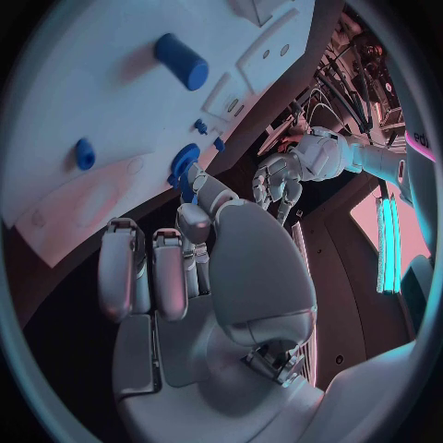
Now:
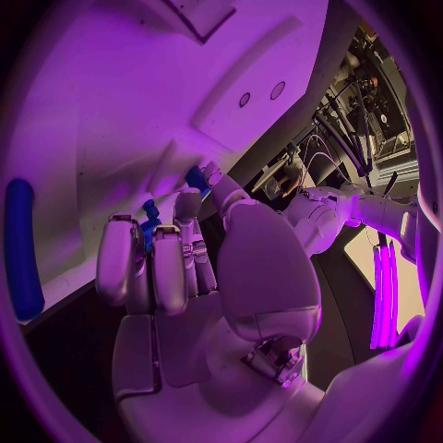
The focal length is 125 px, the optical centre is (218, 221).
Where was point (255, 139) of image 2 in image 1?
[267, 87]
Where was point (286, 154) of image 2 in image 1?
[291, 116]
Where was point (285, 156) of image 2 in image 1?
[290, 118]
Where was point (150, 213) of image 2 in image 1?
[202, 127]
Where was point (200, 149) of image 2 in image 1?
[237, 84]
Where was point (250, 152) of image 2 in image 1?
[263, 100]
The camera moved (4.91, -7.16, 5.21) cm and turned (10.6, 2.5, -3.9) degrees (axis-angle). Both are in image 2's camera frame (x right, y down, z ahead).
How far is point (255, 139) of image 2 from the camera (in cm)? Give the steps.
In image 1: (267, 87)
Lens distortion: too large to triangulate
Depth by eye ≈ 19.0 cm
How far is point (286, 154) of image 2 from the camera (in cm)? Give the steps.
In image 1: (291, 116)
Lens distortion: too large to triangulate
Depth by eye ≈ 129.9 cm
